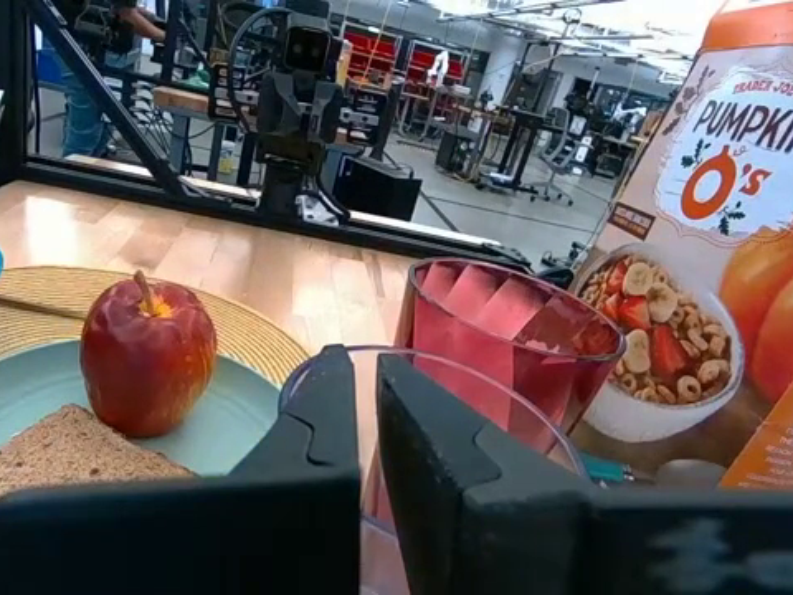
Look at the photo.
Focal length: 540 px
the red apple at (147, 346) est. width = 7.0 centimeters
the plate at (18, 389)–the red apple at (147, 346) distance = 8.1 centimeters
